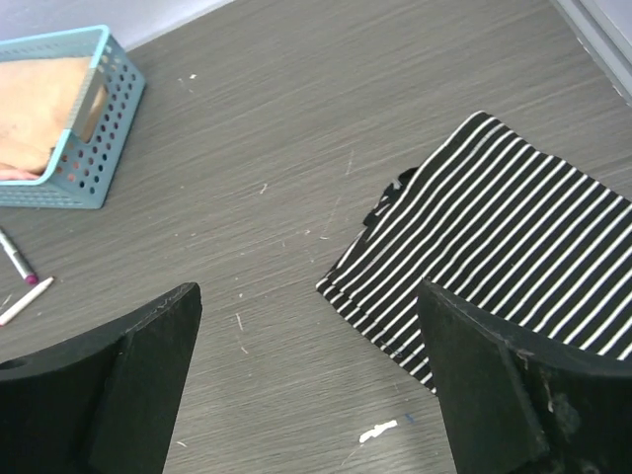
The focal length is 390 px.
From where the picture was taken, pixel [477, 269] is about 11.8 in away.
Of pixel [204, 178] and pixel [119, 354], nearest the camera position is pixel [119, 354].
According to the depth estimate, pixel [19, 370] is 2.6 in from the camera.
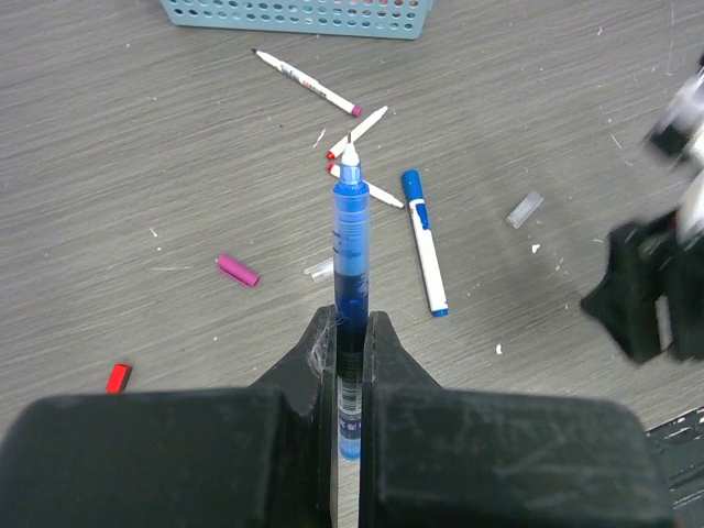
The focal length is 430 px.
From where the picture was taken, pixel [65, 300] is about 15.4 in away.
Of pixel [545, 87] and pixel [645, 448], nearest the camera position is pixel [645, 448].
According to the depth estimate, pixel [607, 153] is 17.6 in from the camera.
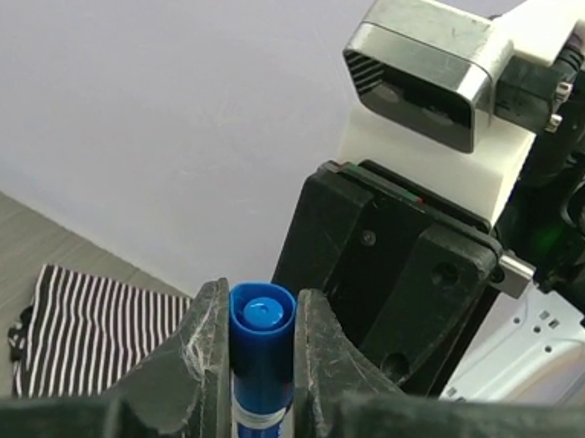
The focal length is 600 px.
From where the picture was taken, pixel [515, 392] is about 19.6 in away.
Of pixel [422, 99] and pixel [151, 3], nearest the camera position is pixel [422, 99].
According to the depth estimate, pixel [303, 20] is 27.3 in from the camera.
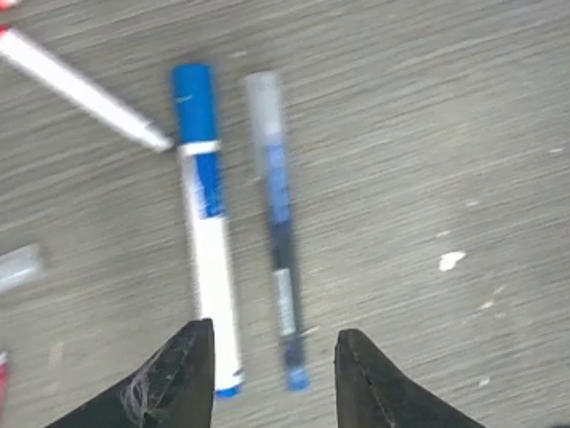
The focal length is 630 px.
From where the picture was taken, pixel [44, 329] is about 10.9 in away.
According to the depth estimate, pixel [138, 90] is 10.5 in from the camera.
